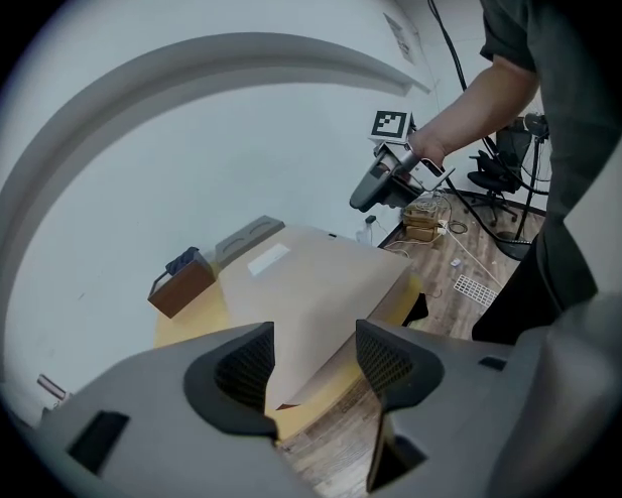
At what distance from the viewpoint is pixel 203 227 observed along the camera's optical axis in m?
0.516

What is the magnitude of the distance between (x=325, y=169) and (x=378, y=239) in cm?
79.7

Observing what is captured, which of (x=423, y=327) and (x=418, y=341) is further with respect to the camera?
(x=423, y=327)

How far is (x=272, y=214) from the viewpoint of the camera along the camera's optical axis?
67.2 cm

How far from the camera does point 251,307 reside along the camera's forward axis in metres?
0.224

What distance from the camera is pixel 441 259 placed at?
1017 mm

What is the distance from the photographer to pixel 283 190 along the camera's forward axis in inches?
26.28

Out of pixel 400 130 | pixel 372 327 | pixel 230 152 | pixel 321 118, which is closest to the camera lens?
pixel 372 327

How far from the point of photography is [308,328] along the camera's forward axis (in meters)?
0.172

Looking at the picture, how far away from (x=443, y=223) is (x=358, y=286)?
1.474 meters

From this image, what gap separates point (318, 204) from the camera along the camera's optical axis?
0.802 m

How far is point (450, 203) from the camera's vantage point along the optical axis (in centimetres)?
150.2

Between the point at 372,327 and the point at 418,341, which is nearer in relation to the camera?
the point at 418,341

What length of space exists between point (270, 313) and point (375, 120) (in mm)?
357

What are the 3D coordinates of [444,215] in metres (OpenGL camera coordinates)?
(1.375, 0.352, -1.250)

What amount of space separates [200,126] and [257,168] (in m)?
0.279

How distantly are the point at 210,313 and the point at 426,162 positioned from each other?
0.576 meters

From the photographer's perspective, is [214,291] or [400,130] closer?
[400,130]

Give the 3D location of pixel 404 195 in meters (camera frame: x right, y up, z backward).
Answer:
(0.177, 0.103, -0.252)

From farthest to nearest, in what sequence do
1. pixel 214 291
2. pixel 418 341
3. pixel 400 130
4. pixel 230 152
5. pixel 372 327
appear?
pixel 230 152
pixel 214 291
pixel 400 130
pixel 372 327
pixel 418 341

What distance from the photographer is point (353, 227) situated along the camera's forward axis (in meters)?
1.030

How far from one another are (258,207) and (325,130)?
0.542 meters

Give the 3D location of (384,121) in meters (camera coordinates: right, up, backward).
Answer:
(0.122, 0.215, -0.195)
